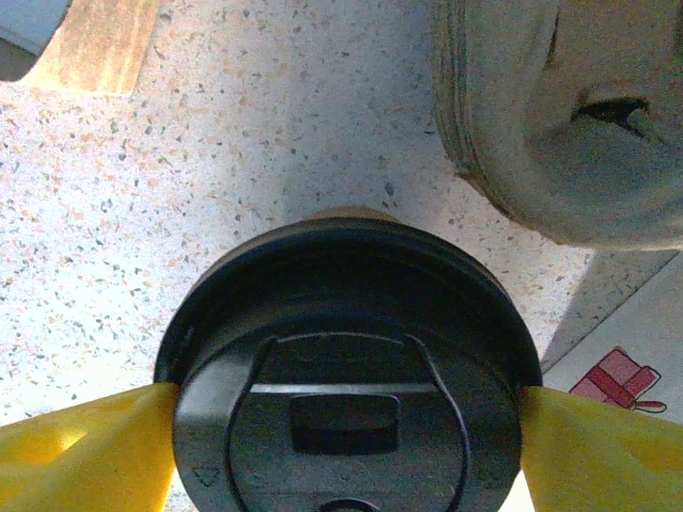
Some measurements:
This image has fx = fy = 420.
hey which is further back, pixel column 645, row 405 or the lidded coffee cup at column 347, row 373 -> pixel column 645, row 405
